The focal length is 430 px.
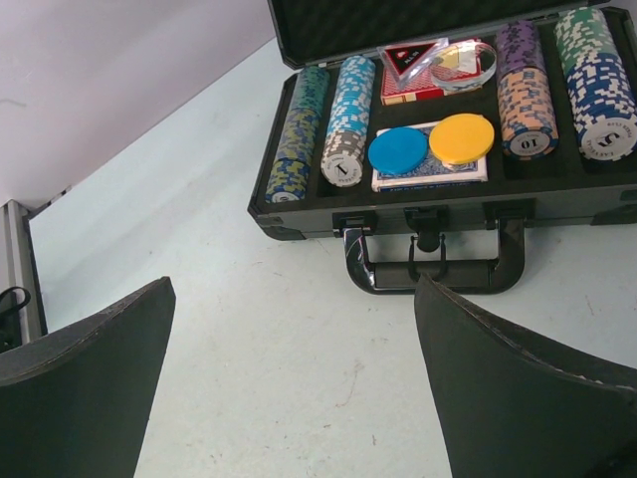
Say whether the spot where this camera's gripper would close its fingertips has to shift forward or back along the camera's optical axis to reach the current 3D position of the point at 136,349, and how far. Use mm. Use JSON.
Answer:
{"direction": "back", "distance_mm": 37}

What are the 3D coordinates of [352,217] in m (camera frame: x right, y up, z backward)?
(0.029, 0.018, -0.368)

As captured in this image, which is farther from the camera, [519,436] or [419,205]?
[419,205]

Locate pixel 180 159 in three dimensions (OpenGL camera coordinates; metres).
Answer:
(-0.190, 0.109, -0.581)

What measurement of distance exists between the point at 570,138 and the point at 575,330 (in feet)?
0.470

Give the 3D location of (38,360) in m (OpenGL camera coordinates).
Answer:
(-0.052, -0.022, -0.076)

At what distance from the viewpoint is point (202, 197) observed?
523 mm

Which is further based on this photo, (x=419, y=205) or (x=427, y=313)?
(x=419, y=205)

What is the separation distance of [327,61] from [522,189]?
27.4 cm

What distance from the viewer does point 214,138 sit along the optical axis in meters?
0.581

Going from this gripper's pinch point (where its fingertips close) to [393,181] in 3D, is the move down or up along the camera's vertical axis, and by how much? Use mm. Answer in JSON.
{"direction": "up", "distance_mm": 65}

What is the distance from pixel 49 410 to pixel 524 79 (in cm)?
39.4

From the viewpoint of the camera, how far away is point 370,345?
35.4 centimetres

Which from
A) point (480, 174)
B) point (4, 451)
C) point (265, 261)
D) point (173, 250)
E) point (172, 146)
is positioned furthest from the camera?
point (172, 146)

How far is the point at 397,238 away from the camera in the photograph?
1.288ft

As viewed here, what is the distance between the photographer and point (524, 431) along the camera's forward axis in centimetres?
8.1

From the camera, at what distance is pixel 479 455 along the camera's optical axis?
100mm

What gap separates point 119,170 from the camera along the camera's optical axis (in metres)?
0.617

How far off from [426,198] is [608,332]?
156mm

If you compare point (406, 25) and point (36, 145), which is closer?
point (406, 25)

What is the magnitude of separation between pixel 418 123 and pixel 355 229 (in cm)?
11.7

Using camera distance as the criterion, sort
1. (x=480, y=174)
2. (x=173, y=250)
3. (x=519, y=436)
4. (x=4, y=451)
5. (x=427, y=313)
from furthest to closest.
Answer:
(x=173, y=250), (x=480, y=174), (x=427, y=313), (x=519, y=436), (x=4, y=451)

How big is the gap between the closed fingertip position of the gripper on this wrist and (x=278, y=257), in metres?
0.287

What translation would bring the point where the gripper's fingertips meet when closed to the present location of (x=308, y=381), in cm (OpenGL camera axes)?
(0.0, -10.1, -20.4)

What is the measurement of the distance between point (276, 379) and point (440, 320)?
26.7cm

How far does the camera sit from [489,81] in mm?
392

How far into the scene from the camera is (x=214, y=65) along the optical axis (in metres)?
0.716
